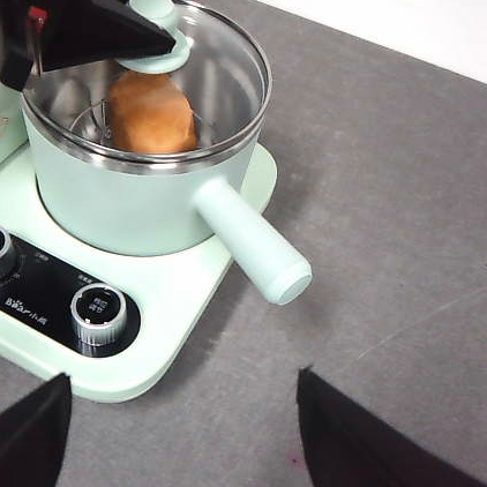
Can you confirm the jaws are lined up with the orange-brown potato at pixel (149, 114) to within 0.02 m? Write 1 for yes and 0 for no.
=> 0
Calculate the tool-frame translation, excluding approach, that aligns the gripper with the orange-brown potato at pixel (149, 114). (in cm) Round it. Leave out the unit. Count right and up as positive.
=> -2, 4
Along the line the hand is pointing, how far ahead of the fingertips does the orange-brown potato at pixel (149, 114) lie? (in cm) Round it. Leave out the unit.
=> 23
